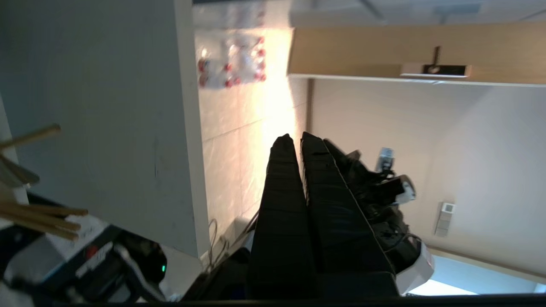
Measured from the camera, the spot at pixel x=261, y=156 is 192.2 centimeters away.
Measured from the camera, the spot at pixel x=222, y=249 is 171.2 centimeters away.
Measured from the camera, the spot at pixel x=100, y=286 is 74.8 centimeters away.
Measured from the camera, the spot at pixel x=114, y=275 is 77.8 centimeters away.
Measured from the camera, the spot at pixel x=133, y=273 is 81.8 centimeters away.
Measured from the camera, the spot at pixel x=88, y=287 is 72.2 centimeters away.
